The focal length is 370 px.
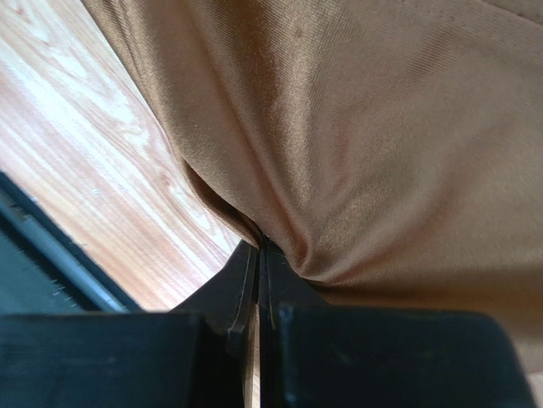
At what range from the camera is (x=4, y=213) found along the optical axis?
0.211 m

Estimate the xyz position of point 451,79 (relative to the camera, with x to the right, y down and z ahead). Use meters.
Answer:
(0.054, -0.037, 0.110)

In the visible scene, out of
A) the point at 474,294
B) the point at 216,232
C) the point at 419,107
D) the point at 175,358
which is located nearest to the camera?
the point at 175,358

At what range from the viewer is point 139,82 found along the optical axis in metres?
0.138

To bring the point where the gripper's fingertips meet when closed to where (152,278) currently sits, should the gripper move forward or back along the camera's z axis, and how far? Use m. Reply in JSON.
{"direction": "forward", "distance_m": 0.036}

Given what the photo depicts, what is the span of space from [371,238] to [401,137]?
0.037 metres

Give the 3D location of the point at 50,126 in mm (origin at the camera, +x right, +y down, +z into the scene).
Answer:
(-101, -36, 161)

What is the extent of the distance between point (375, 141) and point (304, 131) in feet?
0.080

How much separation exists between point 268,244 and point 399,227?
4.7cm

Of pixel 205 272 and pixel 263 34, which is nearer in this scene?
pixel 263 34

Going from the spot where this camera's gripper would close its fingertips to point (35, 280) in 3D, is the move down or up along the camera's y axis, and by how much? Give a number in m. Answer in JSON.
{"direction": "down", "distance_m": 0.029}

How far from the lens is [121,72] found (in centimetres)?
13.9

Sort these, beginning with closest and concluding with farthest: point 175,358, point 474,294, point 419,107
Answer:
point 175,358 < point 419,107 < point 474,294

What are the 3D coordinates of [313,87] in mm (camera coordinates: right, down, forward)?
(14, -38, 120)

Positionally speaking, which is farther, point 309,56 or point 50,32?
point 50,32

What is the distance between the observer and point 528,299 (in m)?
0.132

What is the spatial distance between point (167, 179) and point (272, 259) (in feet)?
0.220

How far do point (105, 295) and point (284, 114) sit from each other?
151mm

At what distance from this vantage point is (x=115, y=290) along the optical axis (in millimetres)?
200

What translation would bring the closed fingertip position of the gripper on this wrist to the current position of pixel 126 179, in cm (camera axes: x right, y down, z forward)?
(-5.9, -2.8, 1.2)

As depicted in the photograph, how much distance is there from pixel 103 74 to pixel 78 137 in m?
0.034

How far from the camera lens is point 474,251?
0.129 m

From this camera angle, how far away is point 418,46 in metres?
0.108

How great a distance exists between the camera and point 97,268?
198mm

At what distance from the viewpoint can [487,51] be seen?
105 mm

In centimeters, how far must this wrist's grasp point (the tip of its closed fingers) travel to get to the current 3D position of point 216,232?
2.1
